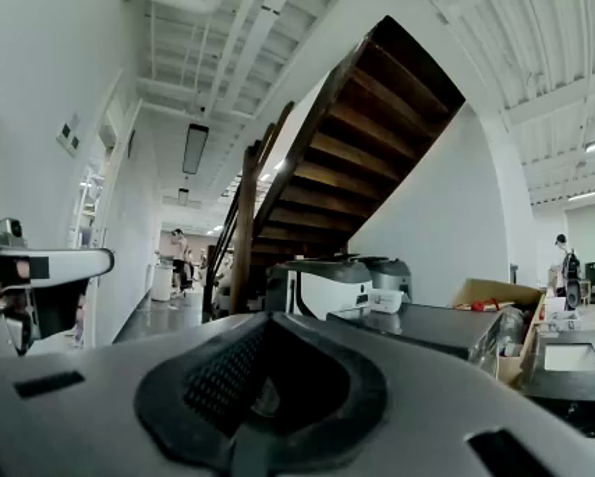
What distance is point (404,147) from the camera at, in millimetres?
1790 millimetres.
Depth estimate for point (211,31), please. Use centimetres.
The depth is 97.5 centimetres.
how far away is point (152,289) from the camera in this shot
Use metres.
Roughly 3.874 metres from the viewpoint.
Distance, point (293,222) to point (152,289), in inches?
Looks like 147.2 inches.
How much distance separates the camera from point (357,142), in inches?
Looks like 65.8 inches.
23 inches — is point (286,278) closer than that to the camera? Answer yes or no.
no
